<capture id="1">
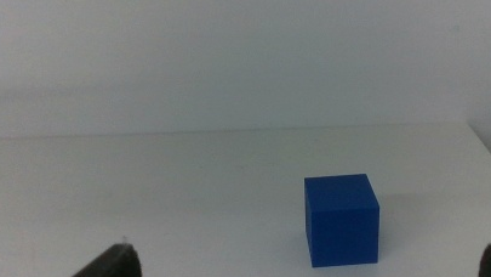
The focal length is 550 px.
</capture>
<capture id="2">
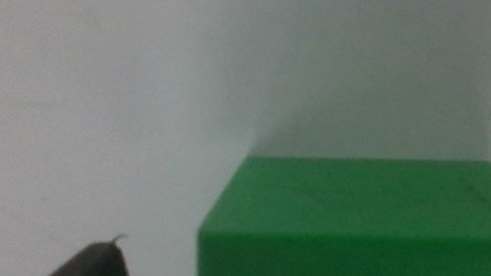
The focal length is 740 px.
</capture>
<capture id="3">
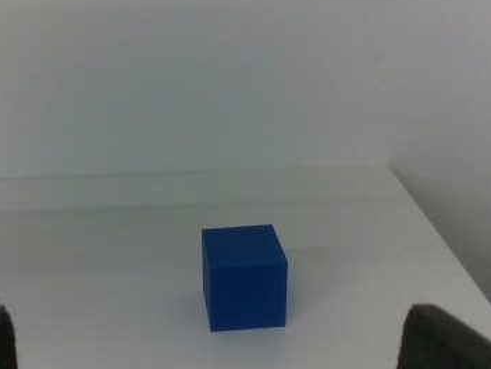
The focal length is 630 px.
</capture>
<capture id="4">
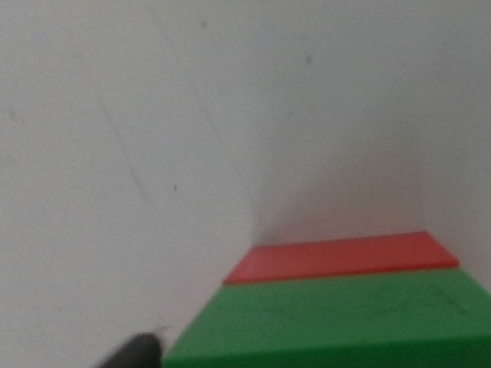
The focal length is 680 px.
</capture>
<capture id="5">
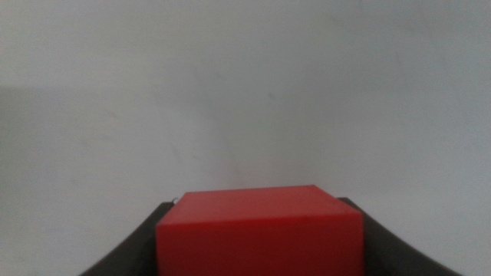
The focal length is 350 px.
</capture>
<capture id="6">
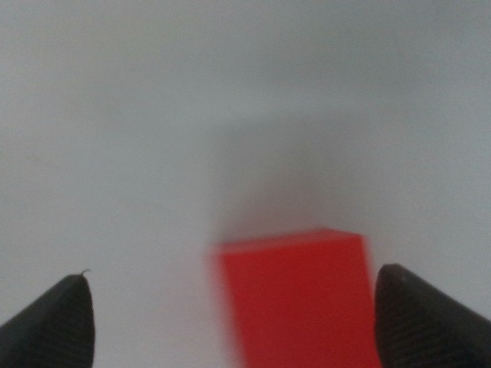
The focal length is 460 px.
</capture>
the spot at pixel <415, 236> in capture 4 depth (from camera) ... 7.1 in.
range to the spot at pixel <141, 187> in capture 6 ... 7.4 in.
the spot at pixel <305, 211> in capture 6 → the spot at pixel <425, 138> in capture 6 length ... 2.4 in.
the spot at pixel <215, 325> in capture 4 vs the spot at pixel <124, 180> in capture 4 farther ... The spot at pixel <124, 180> in capture 4.
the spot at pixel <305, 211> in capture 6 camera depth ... 7.8 in.
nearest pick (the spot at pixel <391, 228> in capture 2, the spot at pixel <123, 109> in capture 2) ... The spot at pixel <391, 228> in capture 2.
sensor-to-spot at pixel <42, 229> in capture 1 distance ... 19.3 in.
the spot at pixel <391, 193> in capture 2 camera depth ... 5.3 in.
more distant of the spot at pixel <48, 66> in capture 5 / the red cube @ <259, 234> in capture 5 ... The spot at pixel <48, 66> in capture 5.
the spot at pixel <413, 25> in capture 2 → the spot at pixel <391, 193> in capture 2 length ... 1.6 in.
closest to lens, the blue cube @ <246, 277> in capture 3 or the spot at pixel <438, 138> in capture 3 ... The blue cube @ <246, 277> in capture 3.
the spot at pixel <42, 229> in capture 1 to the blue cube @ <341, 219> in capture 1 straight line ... 10.4 in.
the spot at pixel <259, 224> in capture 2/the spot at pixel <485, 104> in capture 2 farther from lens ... The spot at pixel <485, 104> in capture 2.
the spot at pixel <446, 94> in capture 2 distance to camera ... 6.1 in.
